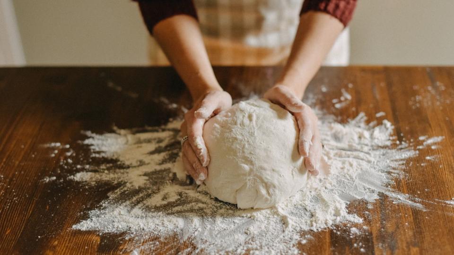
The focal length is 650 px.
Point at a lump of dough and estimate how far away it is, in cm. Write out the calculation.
Position in the image: (253, 155)
Opposite edges: (246, 101), (261, 208)
Span in the image = sqrt((261 - 246)^2 + (208 - 101)^2) = 108 px
True span ≈ 20.0 cm
Depth = focal length * true span / span in the image = 650 * 20.0 / 108 = 120.4 cm
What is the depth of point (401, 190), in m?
1.23
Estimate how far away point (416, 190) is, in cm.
122.5
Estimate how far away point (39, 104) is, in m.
1.53
